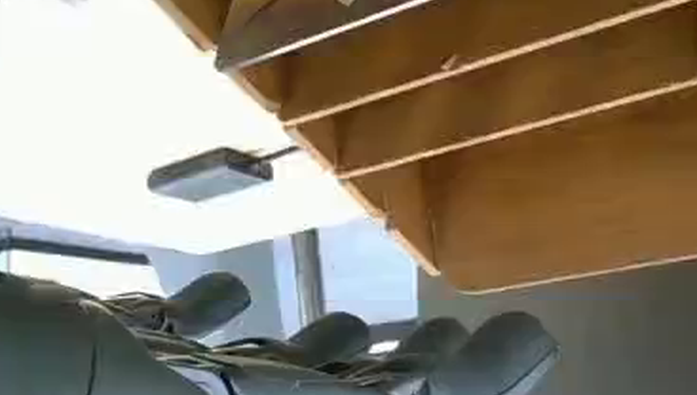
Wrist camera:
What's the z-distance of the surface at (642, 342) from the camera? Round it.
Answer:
0.31 meters.
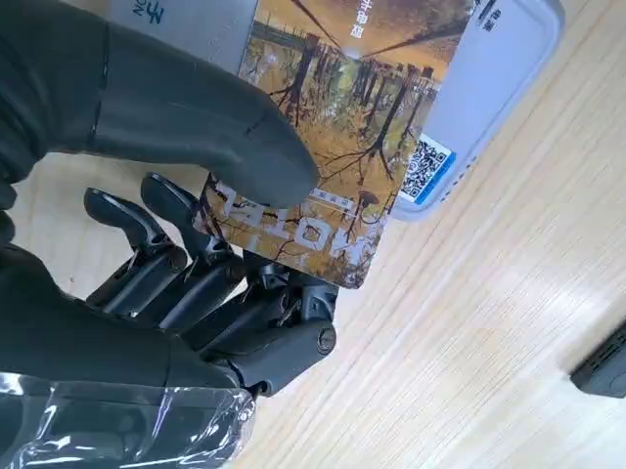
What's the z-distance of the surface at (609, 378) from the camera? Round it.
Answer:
0.29 meters.
